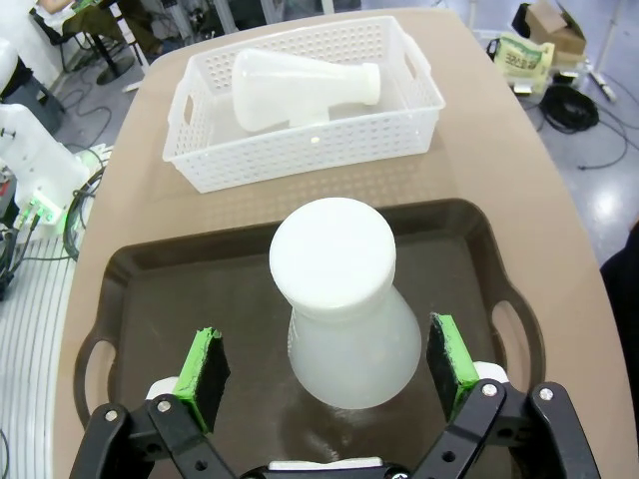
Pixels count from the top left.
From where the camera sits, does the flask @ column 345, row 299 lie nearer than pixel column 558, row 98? yes
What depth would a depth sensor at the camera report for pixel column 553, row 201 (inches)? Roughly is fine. It's 13 in away.
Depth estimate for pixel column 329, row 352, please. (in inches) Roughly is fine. Somewhere near 7 in.
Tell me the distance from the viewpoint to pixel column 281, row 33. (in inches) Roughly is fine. That's 17 in.
